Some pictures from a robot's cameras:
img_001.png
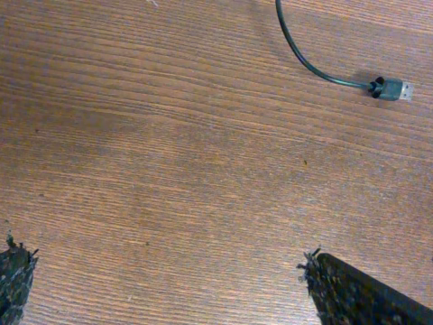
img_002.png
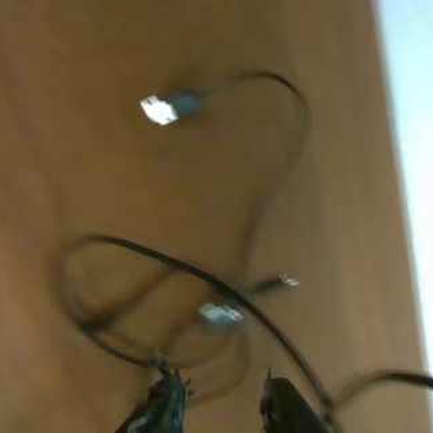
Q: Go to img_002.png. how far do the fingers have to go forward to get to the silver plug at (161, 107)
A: 252mm
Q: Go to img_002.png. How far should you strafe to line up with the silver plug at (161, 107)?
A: 52mm left
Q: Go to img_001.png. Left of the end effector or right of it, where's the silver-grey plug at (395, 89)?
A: right
